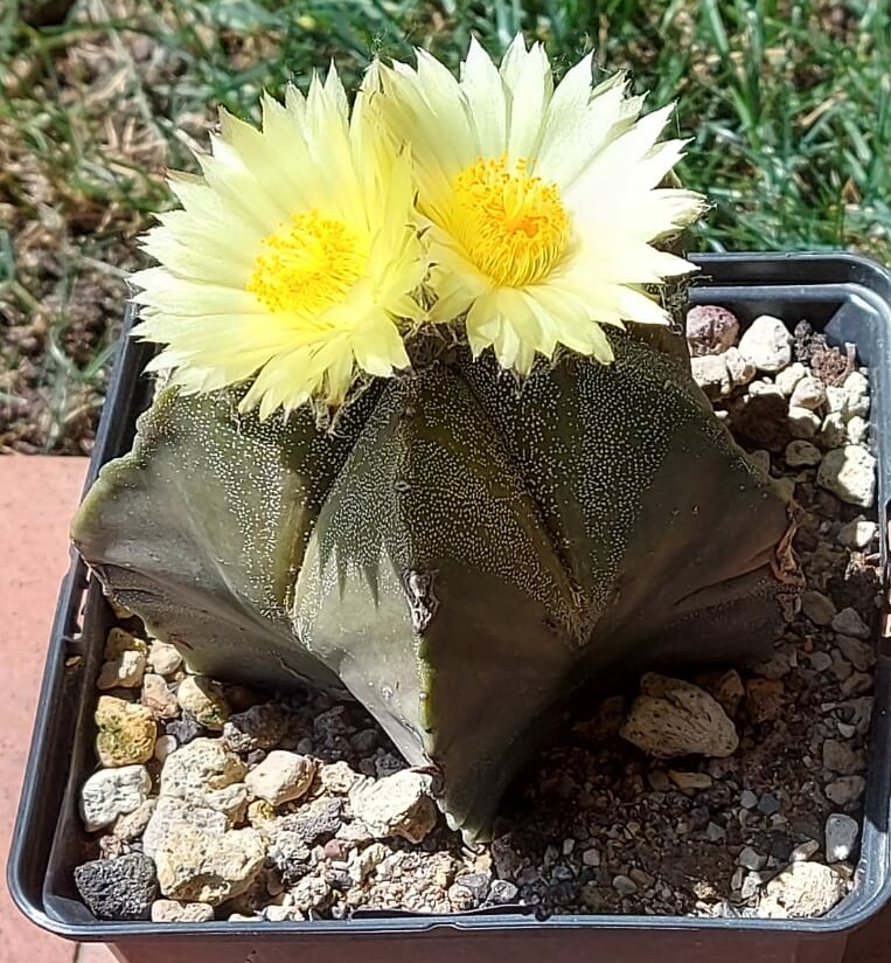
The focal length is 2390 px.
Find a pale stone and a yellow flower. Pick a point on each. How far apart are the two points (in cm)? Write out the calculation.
Pale stone: at (677, 720), depth ≈ 38.6 cm
Yellow flower: at (287, 257), depth ≈ 32.8 cm
Offset in the image plane ≈ 9.1 cm
Depth offset = 38.6 - 32.8 = 5.8 cm
Straight-line distance = sqrt(offset in the image plane^2 + depth offset^2) = sqrt(9.1^2 + 5.8^2) = 10.8 cm
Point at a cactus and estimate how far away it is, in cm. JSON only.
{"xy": [452, 547], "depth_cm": 33.2}
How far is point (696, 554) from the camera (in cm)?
36.2
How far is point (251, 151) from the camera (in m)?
0.337
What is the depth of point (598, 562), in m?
0.349
